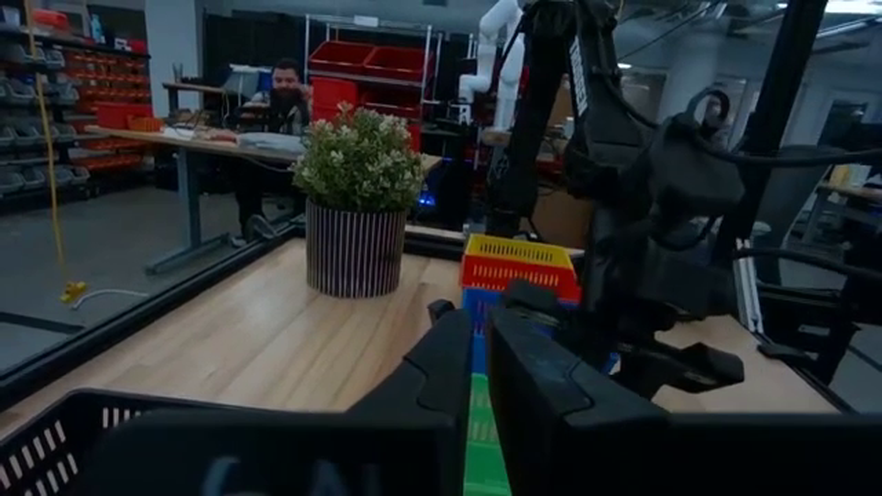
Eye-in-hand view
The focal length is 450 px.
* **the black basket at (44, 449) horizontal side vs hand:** Left.
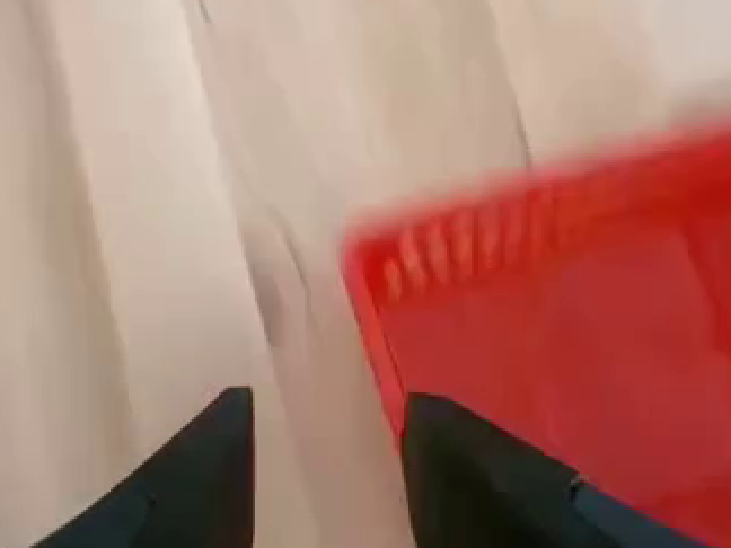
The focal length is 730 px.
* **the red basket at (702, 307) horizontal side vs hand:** Right.
